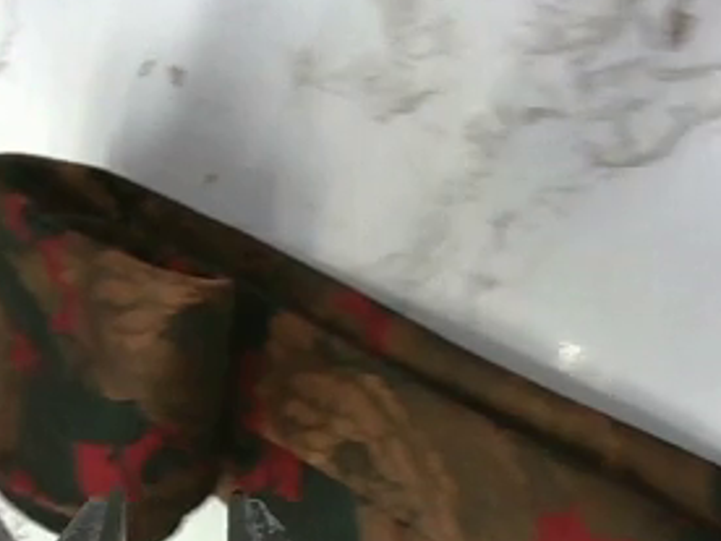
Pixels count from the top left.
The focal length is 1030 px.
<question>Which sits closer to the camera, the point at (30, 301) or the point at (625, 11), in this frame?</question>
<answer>point at (625, 11)</answer>
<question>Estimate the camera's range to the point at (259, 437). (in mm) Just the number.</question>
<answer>243</answer>
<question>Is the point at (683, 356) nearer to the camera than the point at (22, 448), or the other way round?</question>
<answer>point at (683, 356)</answer>
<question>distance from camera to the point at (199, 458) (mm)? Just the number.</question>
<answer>223</answer>
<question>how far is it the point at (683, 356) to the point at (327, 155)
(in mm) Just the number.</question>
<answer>86</answer>
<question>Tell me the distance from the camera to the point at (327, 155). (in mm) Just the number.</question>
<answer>231</answer>
